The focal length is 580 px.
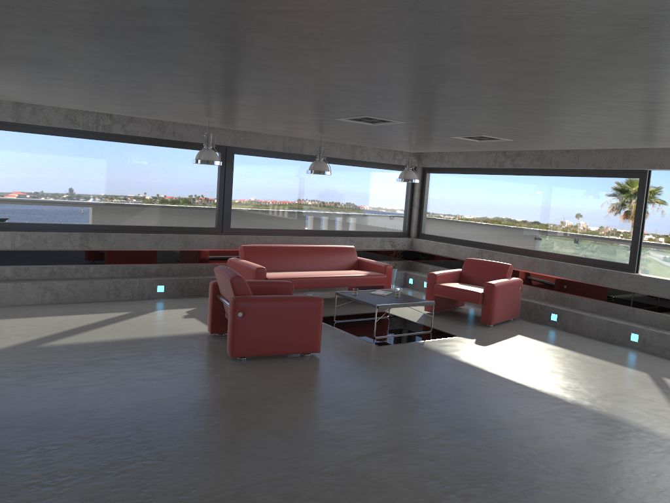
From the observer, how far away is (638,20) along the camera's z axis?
94.2 inches

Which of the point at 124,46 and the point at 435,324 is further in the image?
the point at 435,324

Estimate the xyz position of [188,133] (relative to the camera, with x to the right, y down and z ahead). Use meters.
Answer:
(-2.33, -1.87, 9.26)

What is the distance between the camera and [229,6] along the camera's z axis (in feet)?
8.56

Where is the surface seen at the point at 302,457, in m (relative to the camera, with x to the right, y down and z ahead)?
(-0.23, 1.43, 4.03)

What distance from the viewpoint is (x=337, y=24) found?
9.07 feet

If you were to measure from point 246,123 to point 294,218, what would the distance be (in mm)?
3324

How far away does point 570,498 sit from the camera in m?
3.74

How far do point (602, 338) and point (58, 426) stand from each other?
23.4ft

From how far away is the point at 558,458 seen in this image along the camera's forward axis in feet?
14.1

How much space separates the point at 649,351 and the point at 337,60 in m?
6.47

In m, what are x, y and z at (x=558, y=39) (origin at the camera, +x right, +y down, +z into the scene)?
(1.06, -1.00, 2.75)

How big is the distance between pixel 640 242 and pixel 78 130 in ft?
27.3

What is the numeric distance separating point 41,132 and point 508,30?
7417 millimetres

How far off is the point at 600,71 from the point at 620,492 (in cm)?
271

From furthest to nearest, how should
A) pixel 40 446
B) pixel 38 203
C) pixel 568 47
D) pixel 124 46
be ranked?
pixel 38 203
pixel 40 446
pixel 124 46
pixel 568 47

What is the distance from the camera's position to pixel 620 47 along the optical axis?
2.81 m

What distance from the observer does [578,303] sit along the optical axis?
9045 millimetres

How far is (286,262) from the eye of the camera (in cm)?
954

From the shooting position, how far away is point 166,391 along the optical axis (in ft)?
16.7

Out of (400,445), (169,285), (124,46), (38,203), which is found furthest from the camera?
(169,285)

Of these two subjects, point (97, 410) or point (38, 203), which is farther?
point (38, 203)

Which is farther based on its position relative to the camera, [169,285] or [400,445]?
[169,285]
